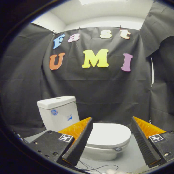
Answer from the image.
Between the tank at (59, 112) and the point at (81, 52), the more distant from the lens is the point at (81, 52).
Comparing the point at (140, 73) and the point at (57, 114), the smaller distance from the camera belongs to the point at (57, 114).
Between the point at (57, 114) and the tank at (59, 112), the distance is 2.8 centimeters.
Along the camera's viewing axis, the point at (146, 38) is 64.4 centimeters out.
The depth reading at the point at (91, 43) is 113.0 centimeters.
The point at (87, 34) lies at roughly 116.3 centimeters from the camera.
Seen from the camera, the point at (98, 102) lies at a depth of 119.6 centimeters.
